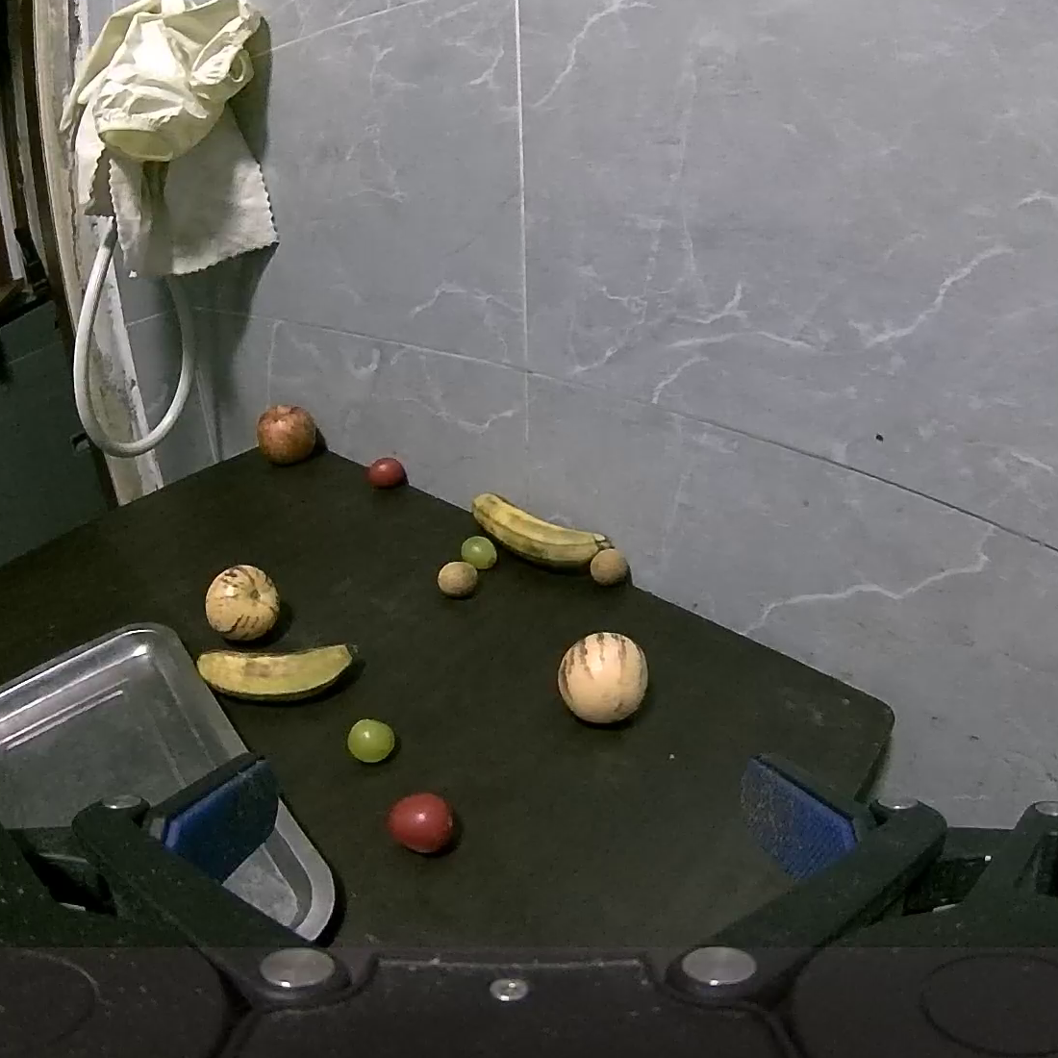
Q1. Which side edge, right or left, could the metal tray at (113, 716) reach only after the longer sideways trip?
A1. right

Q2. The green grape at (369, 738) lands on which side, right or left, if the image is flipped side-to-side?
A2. right

